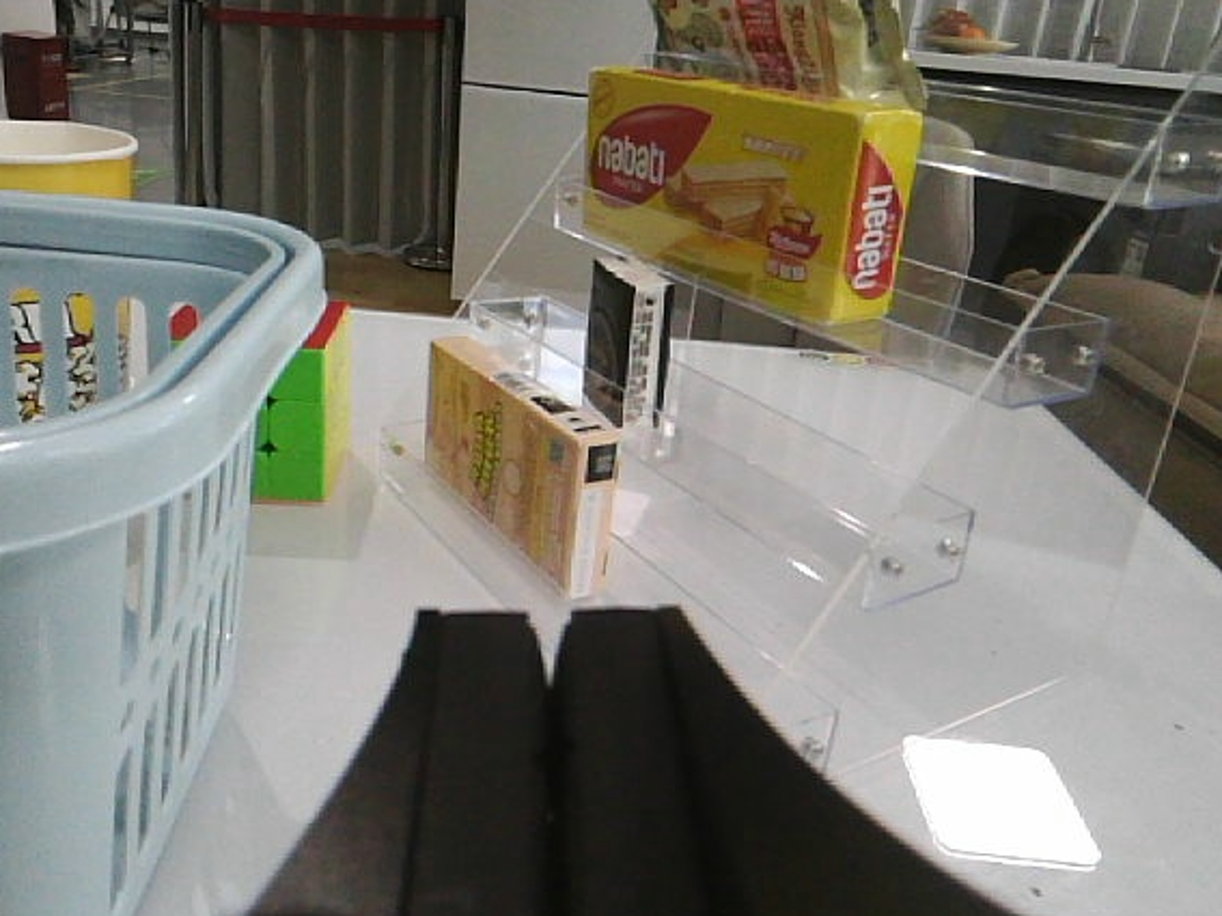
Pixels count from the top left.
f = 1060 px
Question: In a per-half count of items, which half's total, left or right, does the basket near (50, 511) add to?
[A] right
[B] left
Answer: [B]

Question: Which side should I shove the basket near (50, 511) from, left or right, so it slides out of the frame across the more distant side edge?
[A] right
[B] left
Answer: [B]

